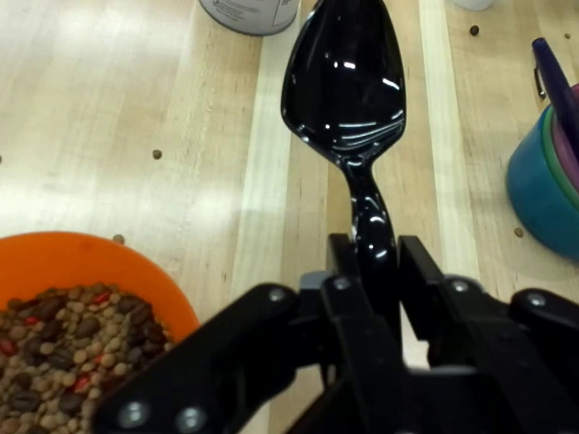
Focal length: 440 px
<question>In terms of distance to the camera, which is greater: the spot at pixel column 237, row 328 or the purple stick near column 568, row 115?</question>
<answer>the purple stick near column 568, row 115</answer>
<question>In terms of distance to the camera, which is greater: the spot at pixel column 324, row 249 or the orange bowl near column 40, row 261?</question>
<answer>the spot at pixel column 324, row 249</answer>
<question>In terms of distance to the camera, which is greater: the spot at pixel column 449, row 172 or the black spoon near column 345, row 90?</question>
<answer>the spot at pixel column 449, row 172</answer>
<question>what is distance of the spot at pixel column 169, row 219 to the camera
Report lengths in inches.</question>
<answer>9.6 inches</answer>
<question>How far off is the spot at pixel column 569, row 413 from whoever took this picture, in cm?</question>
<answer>7.2 centimeters</answer>
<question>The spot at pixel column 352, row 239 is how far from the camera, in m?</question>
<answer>0.161 meters</answer>
